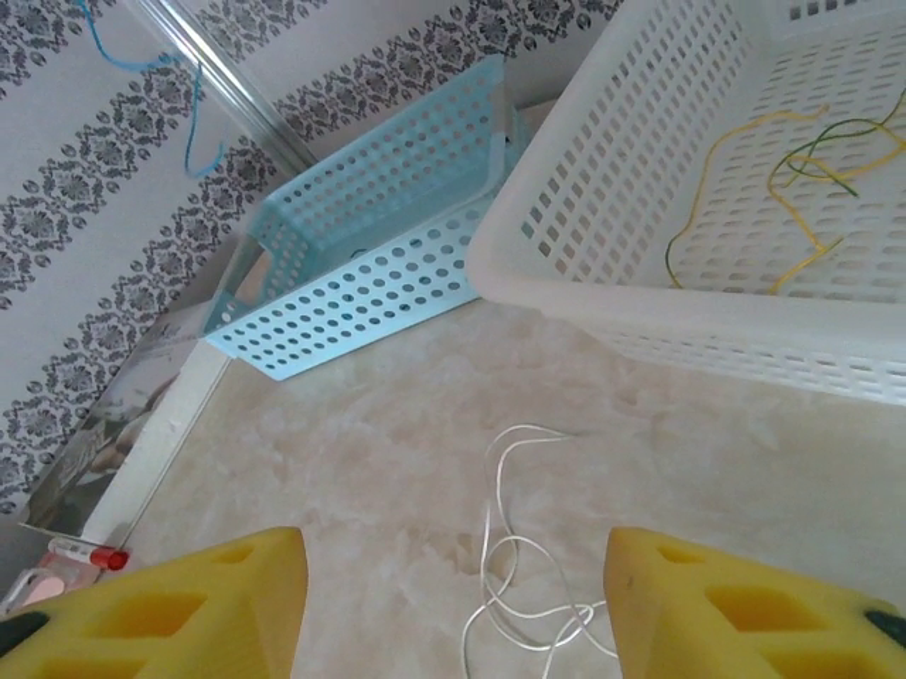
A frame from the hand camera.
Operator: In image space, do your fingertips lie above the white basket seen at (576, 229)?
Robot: No.
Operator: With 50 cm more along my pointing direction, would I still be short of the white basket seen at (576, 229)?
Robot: no
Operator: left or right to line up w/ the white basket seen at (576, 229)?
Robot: I'd say right.
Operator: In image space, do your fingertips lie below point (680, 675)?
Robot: No.
